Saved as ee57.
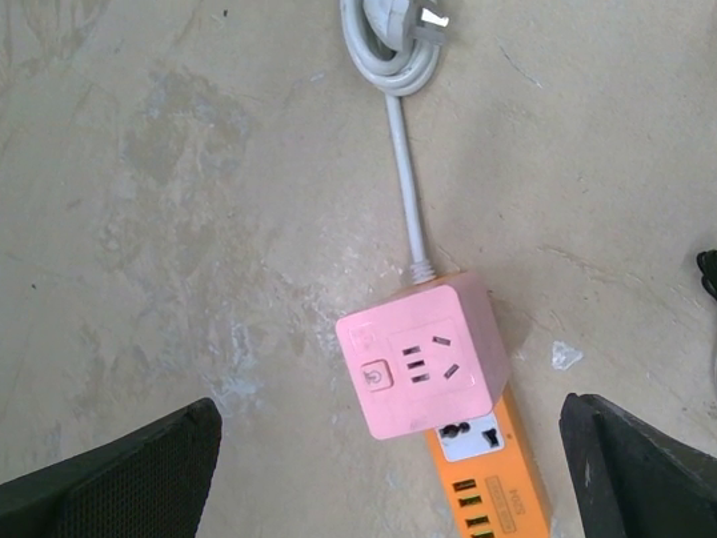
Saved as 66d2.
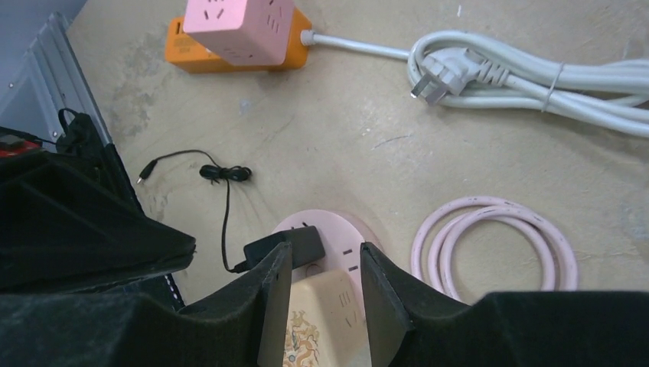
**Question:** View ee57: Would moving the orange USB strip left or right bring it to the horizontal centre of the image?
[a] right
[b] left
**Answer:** b

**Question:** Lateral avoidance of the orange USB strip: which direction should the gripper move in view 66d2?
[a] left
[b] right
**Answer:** b

